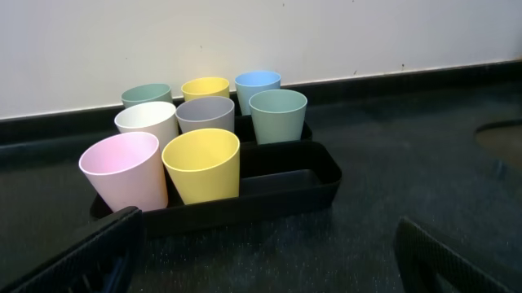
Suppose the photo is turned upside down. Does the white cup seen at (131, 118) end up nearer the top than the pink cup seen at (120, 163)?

no

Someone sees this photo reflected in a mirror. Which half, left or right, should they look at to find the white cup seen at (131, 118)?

right

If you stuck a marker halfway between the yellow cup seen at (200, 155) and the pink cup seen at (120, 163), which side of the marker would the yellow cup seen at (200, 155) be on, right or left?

right

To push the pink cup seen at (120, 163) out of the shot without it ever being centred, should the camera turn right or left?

right

